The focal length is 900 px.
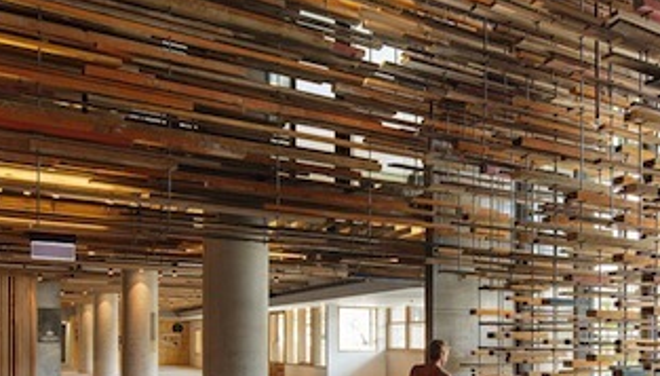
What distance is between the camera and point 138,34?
5964 mm

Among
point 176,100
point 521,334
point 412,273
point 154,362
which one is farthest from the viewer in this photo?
point 154,362

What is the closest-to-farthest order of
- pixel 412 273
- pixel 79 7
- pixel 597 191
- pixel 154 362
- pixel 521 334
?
pixel 79 7, pixel 597 191, pixel 521 334, pixel 412 273, pixel 154 362

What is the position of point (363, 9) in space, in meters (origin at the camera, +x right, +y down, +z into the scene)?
(0.23, -1.19, 5.95)

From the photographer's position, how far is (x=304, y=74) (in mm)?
6463

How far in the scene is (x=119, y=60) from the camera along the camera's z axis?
6047 mm

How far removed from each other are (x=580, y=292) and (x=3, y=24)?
5.61 metres

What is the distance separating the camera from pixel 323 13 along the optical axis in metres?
6.12

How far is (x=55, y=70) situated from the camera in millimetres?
5844

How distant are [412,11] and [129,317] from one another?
40.9ft

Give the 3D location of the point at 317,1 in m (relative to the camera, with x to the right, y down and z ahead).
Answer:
(-0.08, -1.29, 6.22)

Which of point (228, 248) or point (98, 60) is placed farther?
point (228, 248)

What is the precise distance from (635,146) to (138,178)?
185 inches

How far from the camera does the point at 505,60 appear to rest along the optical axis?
6.88 meters

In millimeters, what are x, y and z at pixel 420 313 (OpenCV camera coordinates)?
(2439, 3355, 24032)

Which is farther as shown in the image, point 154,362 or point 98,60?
point 154,362

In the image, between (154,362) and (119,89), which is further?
(154,362)

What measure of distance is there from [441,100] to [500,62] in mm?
735

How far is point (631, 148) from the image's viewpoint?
839cm

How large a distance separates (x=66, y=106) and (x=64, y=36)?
84cm

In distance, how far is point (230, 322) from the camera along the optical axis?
959 cm

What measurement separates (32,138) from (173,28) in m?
1.30

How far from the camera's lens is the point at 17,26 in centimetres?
552
